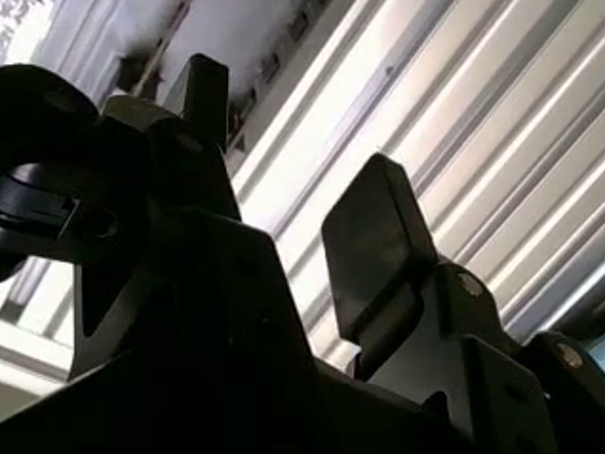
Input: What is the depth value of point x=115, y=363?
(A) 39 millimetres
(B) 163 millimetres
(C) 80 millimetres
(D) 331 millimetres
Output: C
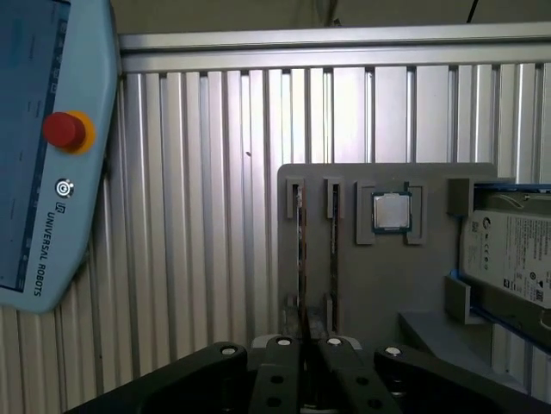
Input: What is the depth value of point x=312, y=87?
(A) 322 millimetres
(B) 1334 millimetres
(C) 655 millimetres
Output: A
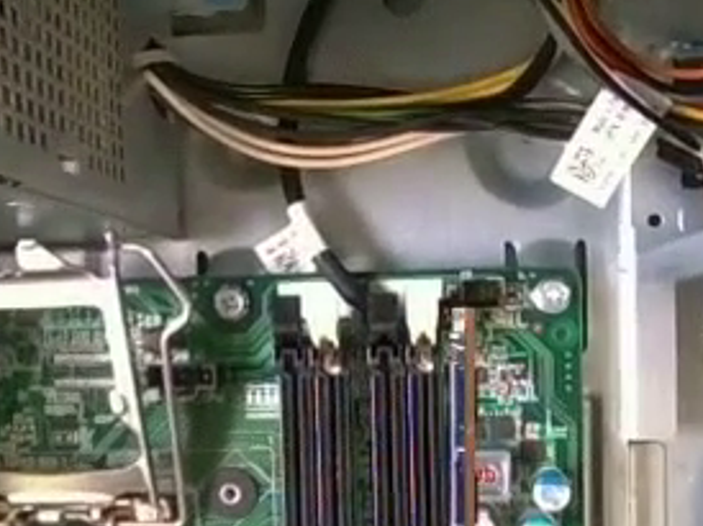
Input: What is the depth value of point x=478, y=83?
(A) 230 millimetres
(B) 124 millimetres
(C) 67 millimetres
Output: A
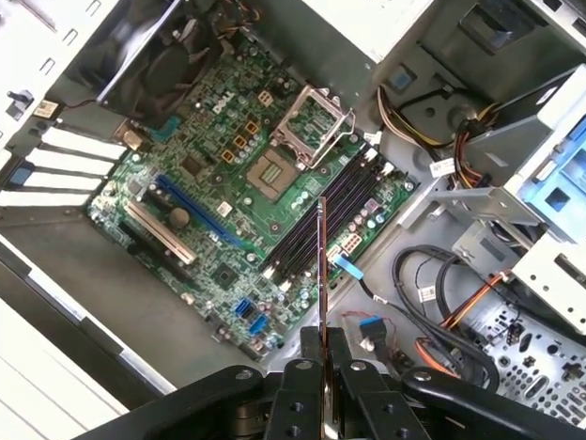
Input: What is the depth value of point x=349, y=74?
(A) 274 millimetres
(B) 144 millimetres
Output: A
